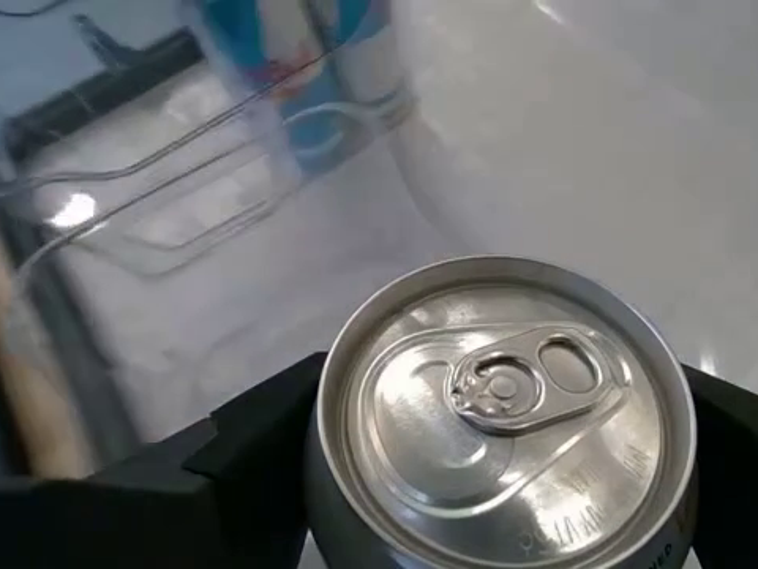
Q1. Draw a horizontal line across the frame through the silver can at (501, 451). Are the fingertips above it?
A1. Yes.

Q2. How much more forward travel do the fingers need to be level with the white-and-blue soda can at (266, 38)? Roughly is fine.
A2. The white-and-blue soda can at (266, 38) is 20 cm ahead.

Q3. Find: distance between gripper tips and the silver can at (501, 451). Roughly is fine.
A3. 3 cm, roughly.

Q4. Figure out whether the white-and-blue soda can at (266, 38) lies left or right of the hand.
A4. That's left.

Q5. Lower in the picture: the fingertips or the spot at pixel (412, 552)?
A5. The spot at pixel (412, 552) is lower in the picture.

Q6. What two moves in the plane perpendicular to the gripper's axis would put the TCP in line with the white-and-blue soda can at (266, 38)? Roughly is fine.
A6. The sideways and vertical offset from the gripper's axis to the white-and-blue soda can at (266, 38) is 11 cm to the left and 9 cm up.

